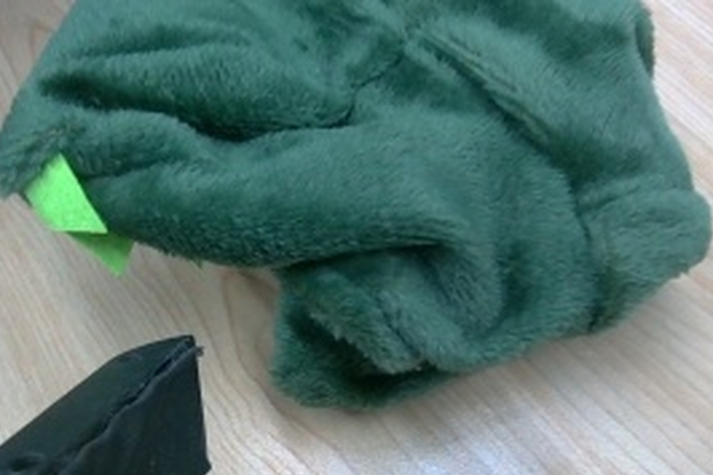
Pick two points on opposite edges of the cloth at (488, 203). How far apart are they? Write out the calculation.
True size: about 13.4 cm
Edge pixels: (97, 203), (706, 203)
Size in pixels = 706 - 97 = 609 px
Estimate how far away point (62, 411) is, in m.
0.068
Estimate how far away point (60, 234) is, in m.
0.167
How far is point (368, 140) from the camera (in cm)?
12.0
